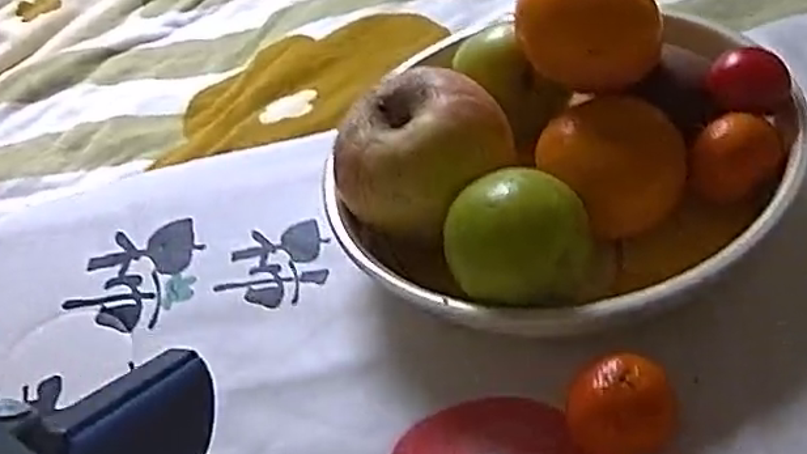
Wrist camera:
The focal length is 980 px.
Q1. How wide is the green apple at (518, 237) from the gripper's point of view? No need to be exact. Write numbers in words.
A1. Two inches

Q2. what is distance of the small mandarin at (734, 155) to the camera
No need to be exact. Write numbers in words.
A2. Fifteen inches

Q3. Identify the one closer to the camera: the bowl at (689, 281) or the large orange at (587, 24).
A3. The bowl

Q4. closer one? the green apple at (518, 237) / the red fruit at (747, 80)
A4. The green apple

Q5. In three-dimensional space, how far apart are the red fruit at (747, 80) and the brownish apple at (420, 148)? No need to be exact. Write numbers in words.
A5. Five inches

Q6. Which of the brownish apple at (420, 148) or the loose mandarin at (623, 403) is the shorter distance from the camera?
A6. The loose mandarin

